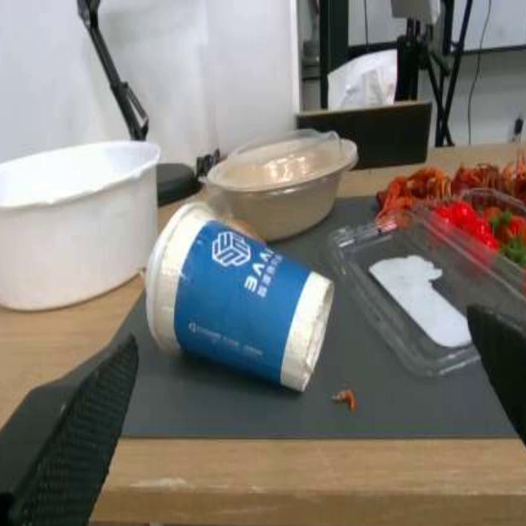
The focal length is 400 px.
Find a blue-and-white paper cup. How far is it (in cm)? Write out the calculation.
Position in the image: (233, 303)
Edges: (148, 265), (326, 319)
Apparent size = √((326 - 148)² + (319 - 265)²) = 186 px
Actual size ≈ 13.1 cm
Distance = focal length × actual size / apparent size = 400 × 13.1 / 186 = 28.2 cm
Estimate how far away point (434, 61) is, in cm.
192.1
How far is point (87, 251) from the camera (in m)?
0.392
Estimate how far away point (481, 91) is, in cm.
254.1
